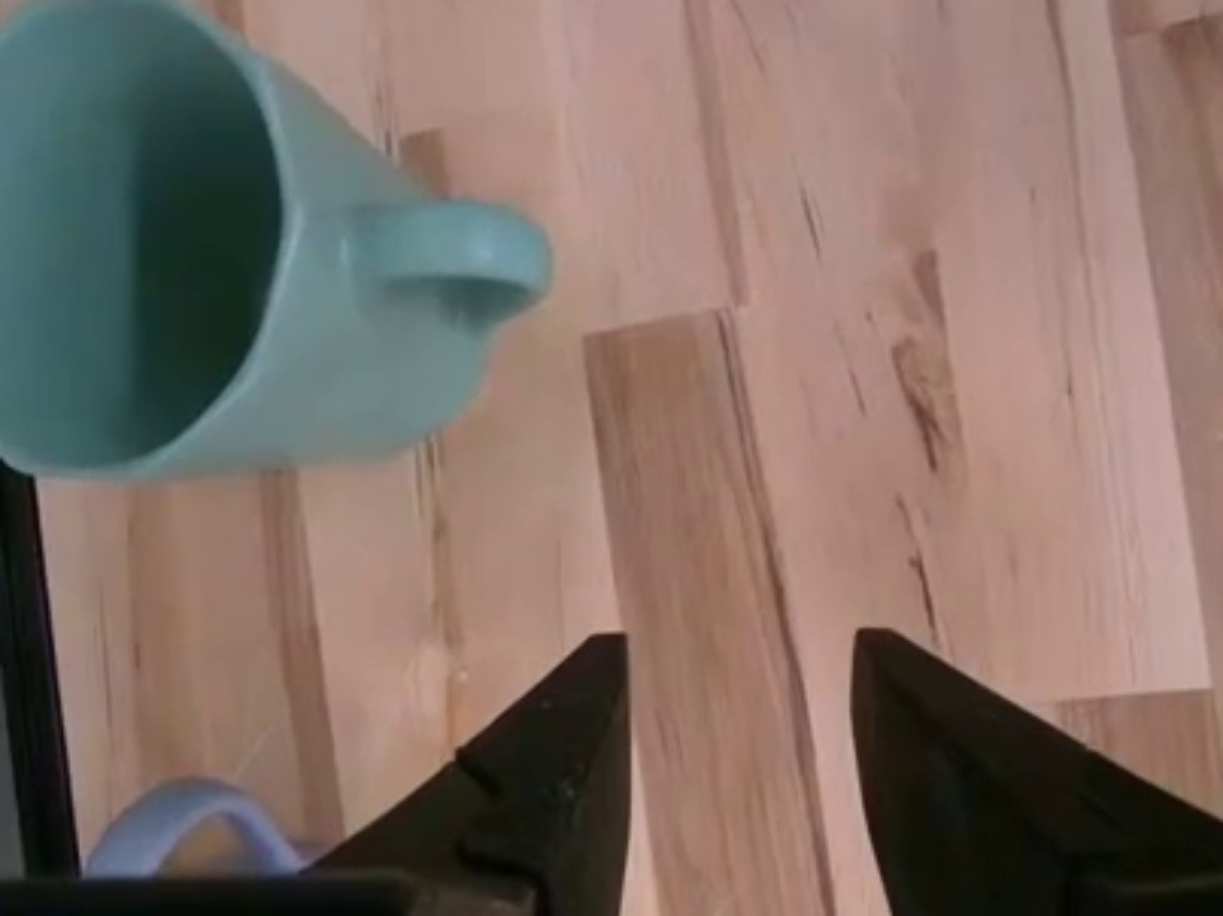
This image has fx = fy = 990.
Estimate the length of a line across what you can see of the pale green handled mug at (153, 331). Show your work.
Actual span: about 8.3 cm
Opposite edges: (61, 477), (310, 85)
Span in pixels = sqrt((310 - 61)^2 + (477 - 85)^2) = 464 px
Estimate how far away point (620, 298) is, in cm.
24.8
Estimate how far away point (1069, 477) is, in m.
0.219
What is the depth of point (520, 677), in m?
0.256
